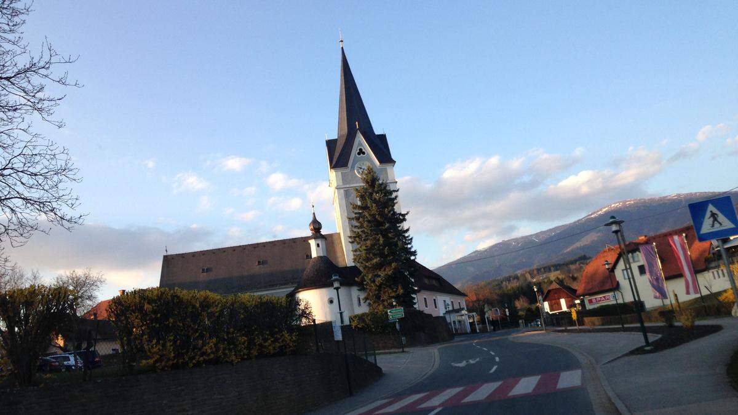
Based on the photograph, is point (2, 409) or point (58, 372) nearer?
point (2, 409)

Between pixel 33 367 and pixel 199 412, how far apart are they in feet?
13.4

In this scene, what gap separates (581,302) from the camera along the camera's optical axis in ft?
241

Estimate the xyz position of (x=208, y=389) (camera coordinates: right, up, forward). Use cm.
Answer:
(-420, -476, 1488)

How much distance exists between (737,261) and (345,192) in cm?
4346

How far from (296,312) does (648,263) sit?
29192mm

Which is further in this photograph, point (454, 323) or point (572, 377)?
point (454, 323)

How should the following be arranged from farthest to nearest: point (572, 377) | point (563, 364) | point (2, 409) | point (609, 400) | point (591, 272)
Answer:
point (591, 272)
point (563, 364)
point (572, 377)
point (609, 400)
point (2, 409)

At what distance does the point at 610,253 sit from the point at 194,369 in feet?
196

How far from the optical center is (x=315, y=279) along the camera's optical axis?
178 feet

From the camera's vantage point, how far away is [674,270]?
5356 centimetres

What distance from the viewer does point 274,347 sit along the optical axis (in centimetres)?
1869

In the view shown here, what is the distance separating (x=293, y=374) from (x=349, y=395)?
3859 millimetres

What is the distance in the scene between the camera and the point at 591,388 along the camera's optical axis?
14203 millimetres

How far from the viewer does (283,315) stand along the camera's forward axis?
20.0 m

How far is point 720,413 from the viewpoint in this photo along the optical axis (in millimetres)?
8922

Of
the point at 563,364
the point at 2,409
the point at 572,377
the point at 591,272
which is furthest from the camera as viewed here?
the point at 591,272

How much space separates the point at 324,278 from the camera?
54.1 meters

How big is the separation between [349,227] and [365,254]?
16.9 meters

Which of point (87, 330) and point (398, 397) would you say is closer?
point (87, 330)

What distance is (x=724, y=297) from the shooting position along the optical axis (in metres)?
31.4

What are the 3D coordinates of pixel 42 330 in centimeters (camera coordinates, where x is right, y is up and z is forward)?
(-706, -266, 1230)

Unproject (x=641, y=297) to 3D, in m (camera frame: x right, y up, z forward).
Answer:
(28.40, -9.41, 59.25)
